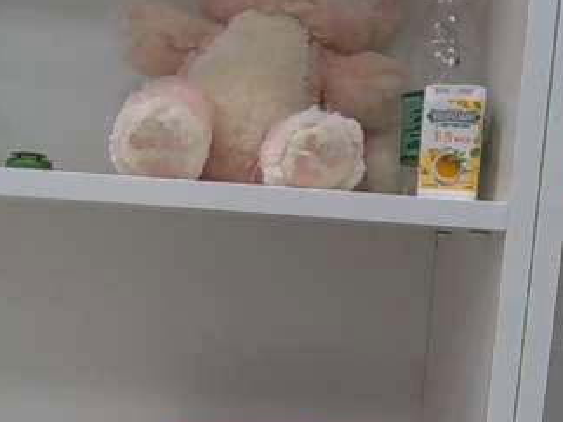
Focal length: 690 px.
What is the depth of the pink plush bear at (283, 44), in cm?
58.9
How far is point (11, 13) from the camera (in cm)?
65.7
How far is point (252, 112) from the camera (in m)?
0.529
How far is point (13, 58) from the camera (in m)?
0.662
